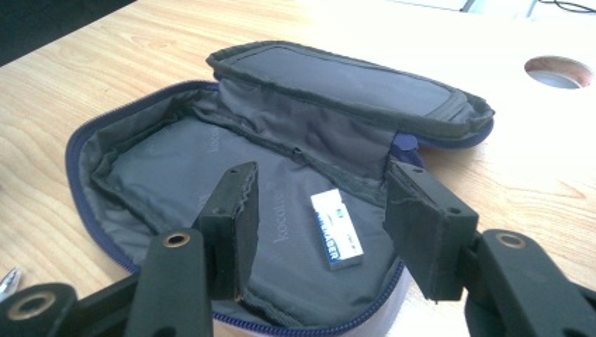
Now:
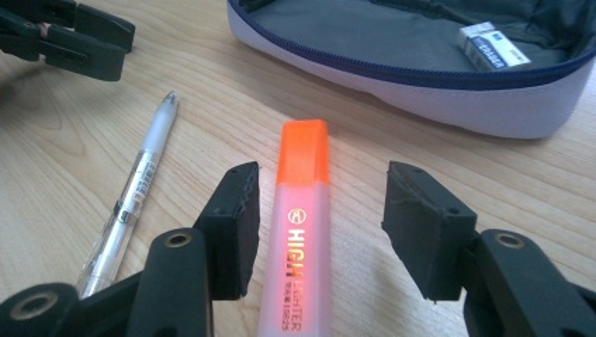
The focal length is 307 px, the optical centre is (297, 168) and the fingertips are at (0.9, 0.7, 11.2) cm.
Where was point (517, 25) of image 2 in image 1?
[371, 182]
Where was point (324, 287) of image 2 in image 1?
out of view
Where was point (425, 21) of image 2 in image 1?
[288, 173]
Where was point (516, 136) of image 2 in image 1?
out of view
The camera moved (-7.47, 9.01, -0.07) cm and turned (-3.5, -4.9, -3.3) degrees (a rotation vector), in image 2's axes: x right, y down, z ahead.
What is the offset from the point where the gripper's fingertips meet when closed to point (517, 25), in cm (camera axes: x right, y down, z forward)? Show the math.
In image 1: (371, 182)
Lens distortion: small
Corrected for the turn = (371, 182) rotated by (3.5, 4.9, 3.3) degrees = (399, 168)
Disparity in y = 168 − 25 = 143 px
Pixels from centre = 168 − 168 = 0 px
Depth = (focal length × move down − pixels from centre × move ahead) ÷ disparity = (307 × 9.01 − 0 × (-0.07)) ÷ 143 = (2766.07 − 0) ÷ 143 = 2766.07 ÷ 143 = 19.3 cm
Right of the camera ≈ 14.0 cm
Down from the camera ≈ -9.1 cm
Offset = (right, down, depth) − fingertips = (14.0, -9.1, 19.3) − (0.9, 0.7, 11.2) = (13.1, -9.8, 8.1) cm
Between the fingers? no
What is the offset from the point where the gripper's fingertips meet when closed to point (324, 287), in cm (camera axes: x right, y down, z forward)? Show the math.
In image 1: out of view, so can't triangulate
Estimated depth ≈ 11.0 cm
Right of the camera = (x − centre x) × depth ÷ focal length = (324 − 297) × 11.0 ÷ 307 = 1.0 cm
Down from the camera = (y − centre y) × depth ÷ focal length = (287 − 168) × 11.0 ÷ 307 = 4.3 cm
Offset = (right, down, depth) − fingertips = (1.0, 4.3, 11.0) − (0.9, 0.7, 11.2) = (0.1, 3.6, -0.2) cm
Between the fingers? no
